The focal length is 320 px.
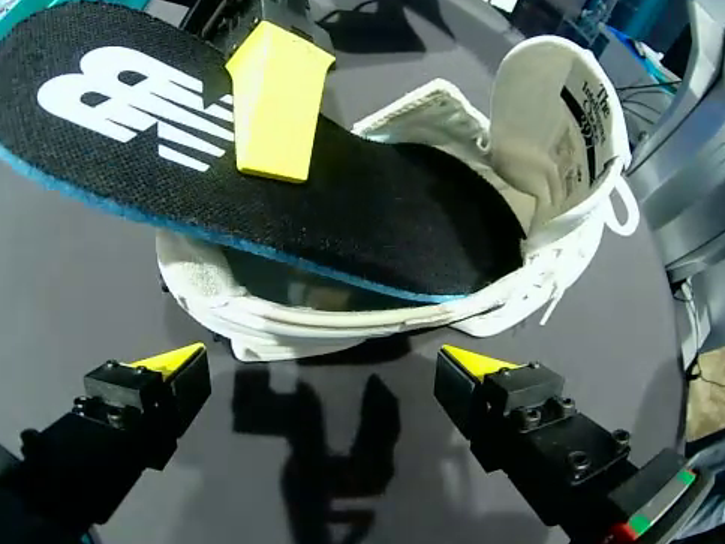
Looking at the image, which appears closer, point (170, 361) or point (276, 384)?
point (170, 361)

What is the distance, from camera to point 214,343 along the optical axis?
0.181 metres

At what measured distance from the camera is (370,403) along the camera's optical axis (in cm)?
18.4

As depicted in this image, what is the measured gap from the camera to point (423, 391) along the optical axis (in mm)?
190

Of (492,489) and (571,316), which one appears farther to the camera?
(571,316)

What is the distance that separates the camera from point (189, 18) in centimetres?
8.9

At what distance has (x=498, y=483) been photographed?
173 millimetres

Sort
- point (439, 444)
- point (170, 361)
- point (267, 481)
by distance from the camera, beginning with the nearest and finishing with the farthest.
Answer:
point (170, 361) → point (267, 481) → point (439, 444)

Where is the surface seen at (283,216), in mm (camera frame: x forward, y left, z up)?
(73, 19, 13)

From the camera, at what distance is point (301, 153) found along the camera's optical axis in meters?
0.074

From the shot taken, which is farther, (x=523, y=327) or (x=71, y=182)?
(x=523, y=327)

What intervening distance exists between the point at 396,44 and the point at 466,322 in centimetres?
30.9

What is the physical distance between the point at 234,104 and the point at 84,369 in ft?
0.740

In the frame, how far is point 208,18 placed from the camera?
0.297 feet

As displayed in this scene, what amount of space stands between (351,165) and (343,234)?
0.083 ft

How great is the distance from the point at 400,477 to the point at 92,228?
295 mm

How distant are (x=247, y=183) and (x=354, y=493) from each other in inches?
7.45

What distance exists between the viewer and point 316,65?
68 mm

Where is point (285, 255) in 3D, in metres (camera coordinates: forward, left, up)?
(0.072, 0.018, 0.004)

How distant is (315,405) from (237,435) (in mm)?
53

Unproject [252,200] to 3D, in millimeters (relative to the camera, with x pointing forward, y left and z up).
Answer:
(68, 25, 16)

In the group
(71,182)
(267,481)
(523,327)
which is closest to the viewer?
(71,182)

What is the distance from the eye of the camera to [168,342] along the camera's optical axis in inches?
6.94
